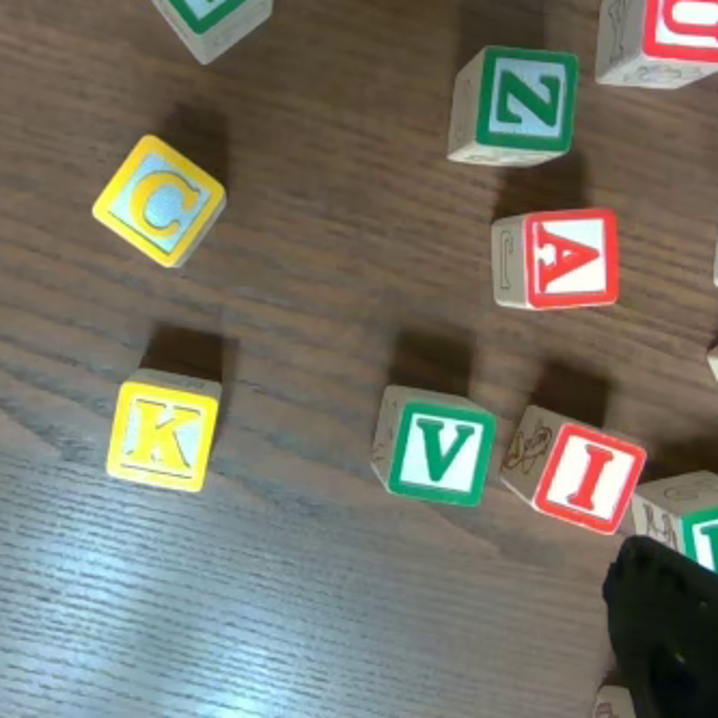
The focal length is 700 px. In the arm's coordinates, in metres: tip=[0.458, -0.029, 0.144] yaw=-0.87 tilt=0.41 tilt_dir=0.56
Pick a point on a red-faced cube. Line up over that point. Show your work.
Red-faced cube: at (671, 9)
Where the gripper would land: (243, 406)
Offset right in the picture: about 0.126 m
Offset up in the picture: about 0.126 m
Picture right, in the arm's axes = (cos(yaw), sin(yaw)) = (cos(-0.87), sin(-0.87)) = (0.645, -0.764)
Picture up, in the arm's axes = (-sin(yaw), cos(yaw)) = (0.764, 0.645)
Move = offset right * picture right + offset up * picture up = 0.126 * (0.645, -0.764) + 0.126 * (0.764, 0.645) = (0.178, -0.015) m
Goal = tip + move = (0.458, -0.029) + (0.178, -0.015) = (0.636, -0.044) m
Distance to move = sqrt(0.178^2 + (-0.015)^2) = 0.179 m
Lined up already (within 0.02 m)? 0.179 >= 0.02, so no
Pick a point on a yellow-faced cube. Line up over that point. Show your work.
Yellow-faced cube: at (160, 203)
Where the gripper would land: (243, 406)
Offset right in the picture: about -0.026 m
Offset up in the picture: about 0.065 m
Picture right, in the arm's axes = (cos(yaw), sin(yaw)) = (cos(-0.87), sin(-0.87)) = (0.645, -0.764)
Picture up, in the arm's axes = (-sin(yaw), cos(yaw)) = (0.764, 0.645)
Move = offset right * picture right + offset up * picture up = -0.026 * (0.645, -0.764) + 0.065 * (0.764, 0.645) = (0.033, 0.062) m
Goal = tip + move = (0.458, -0.029) + (0.033, 0.062) = (0.491, 0.033) m
Distance to move = sqrt(0.033^2 + 0.062^2) = 0.070 m
Lined up already (within 0.02 m)? 0.070 >= 0.02, so no
